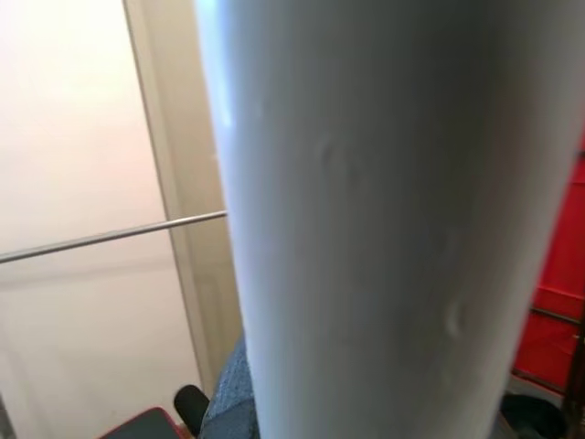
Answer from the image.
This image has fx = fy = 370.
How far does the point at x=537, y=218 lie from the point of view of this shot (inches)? It's about 2.9 inches away.
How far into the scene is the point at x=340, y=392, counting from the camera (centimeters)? Close to 8.0 centimeters.
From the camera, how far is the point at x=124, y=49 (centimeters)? It's 84.7 centimeters away.
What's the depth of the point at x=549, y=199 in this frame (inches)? It's 3.0 inches away.
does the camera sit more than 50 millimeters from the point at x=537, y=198 yes
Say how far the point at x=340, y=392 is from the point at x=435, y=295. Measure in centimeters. Roughly 3.0 centimeters in a straight line.
